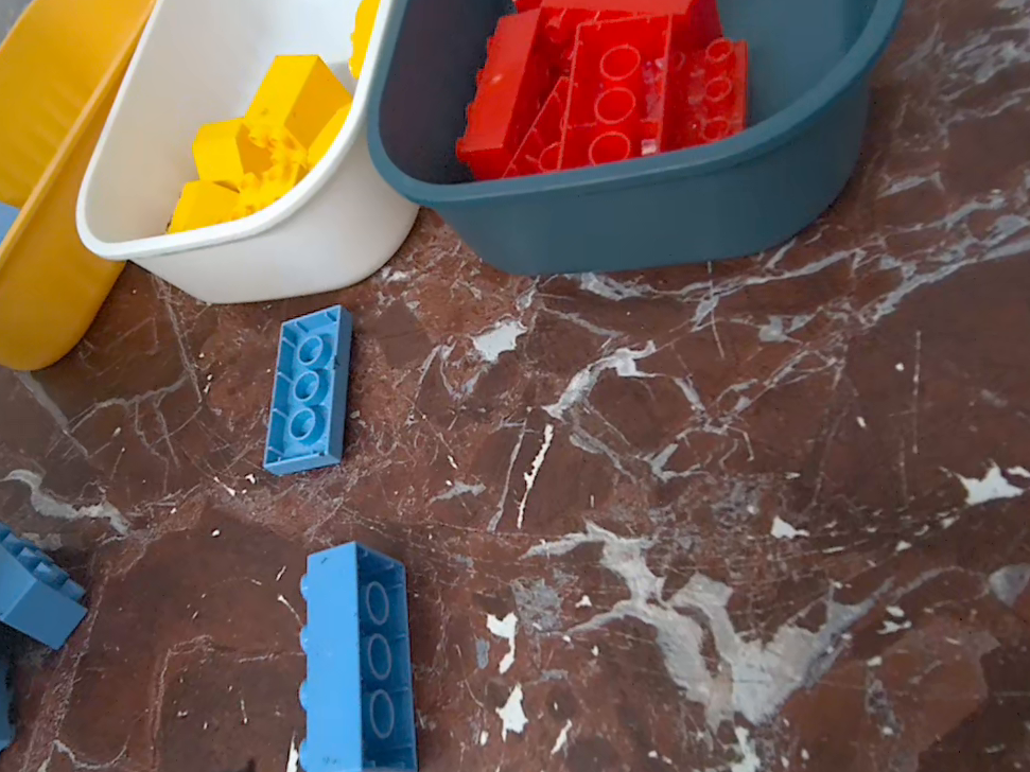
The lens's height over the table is 9 inches.
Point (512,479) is 0 inches above the table.
